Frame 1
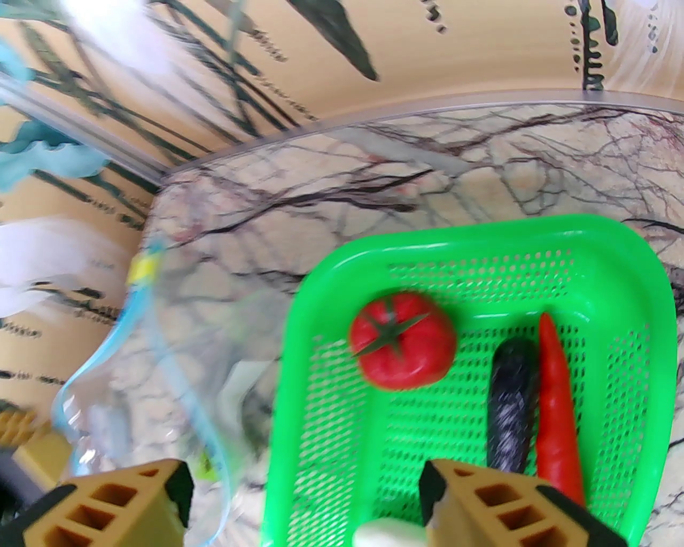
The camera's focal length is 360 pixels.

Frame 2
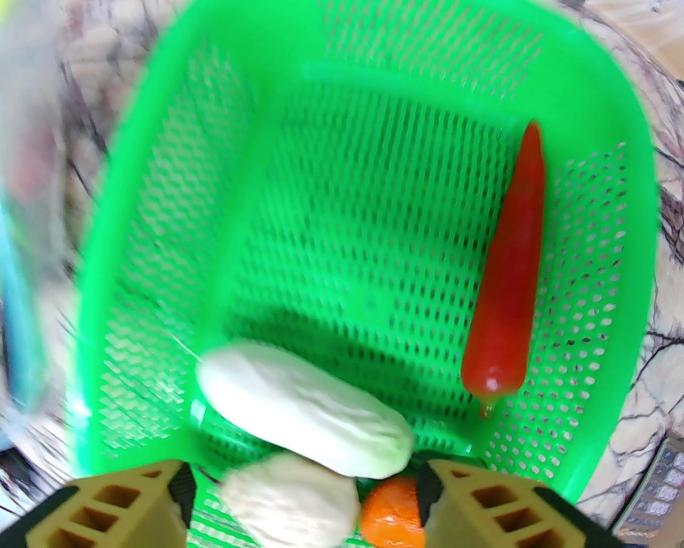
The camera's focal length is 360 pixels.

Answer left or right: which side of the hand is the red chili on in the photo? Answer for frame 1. right
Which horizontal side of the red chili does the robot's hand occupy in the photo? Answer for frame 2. left
